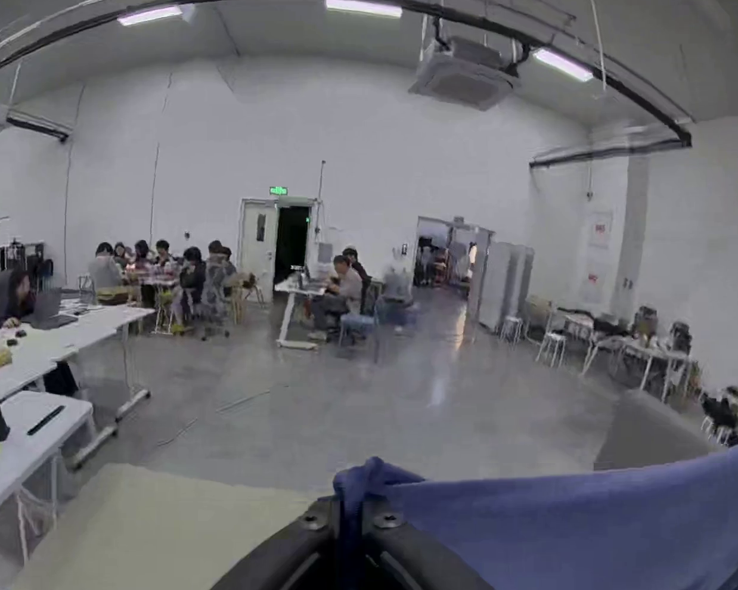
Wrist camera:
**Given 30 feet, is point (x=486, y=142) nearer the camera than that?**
Yes

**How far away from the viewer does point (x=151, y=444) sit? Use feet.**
About 5.7 feet

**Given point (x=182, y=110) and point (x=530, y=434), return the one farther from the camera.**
Point (x=182, y=110)

